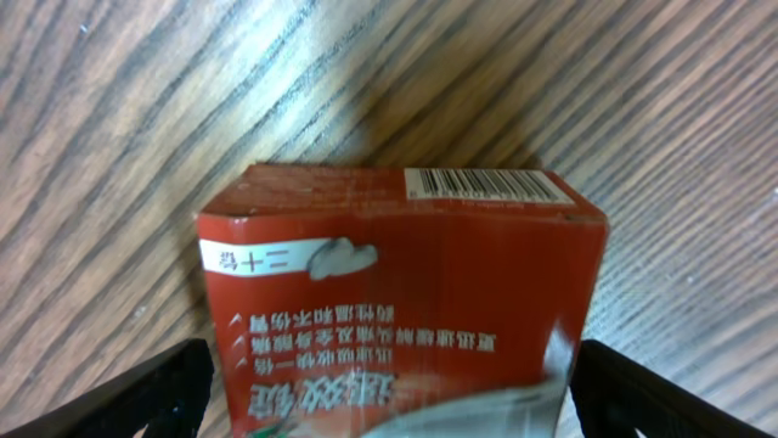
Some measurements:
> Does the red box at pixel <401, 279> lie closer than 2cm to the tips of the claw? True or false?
False
